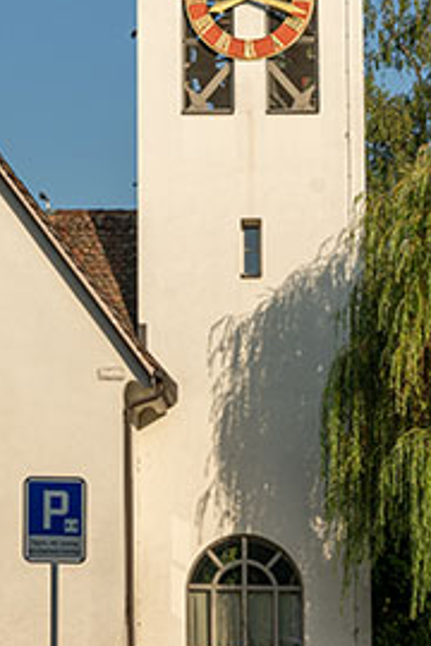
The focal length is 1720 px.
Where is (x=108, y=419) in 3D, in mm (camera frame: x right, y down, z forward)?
(-1522, 1376, 24728)

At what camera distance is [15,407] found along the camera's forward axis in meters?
24.9

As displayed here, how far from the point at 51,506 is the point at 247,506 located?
1131 cm

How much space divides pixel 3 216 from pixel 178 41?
4297 mm

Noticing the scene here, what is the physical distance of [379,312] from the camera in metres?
23.7

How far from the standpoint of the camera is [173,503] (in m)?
26.2

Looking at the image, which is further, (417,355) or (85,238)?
(85,238)

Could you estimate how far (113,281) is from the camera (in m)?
27.4

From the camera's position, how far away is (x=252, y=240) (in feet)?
87.7

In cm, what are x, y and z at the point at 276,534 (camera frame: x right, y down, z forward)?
(90, 313, 2607)

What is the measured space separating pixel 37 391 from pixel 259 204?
182 inches

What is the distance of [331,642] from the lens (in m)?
25.8

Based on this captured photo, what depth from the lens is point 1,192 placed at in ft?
82.2

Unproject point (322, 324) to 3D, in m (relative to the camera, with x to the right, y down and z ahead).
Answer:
(1.61, 0.01, 26.31)

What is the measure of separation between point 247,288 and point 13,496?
4.83 meters

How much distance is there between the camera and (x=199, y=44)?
27.0 meters

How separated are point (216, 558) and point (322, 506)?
1789 millimetres

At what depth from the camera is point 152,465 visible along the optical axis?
2619cm

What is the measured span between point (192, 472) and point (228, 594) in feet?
6.13
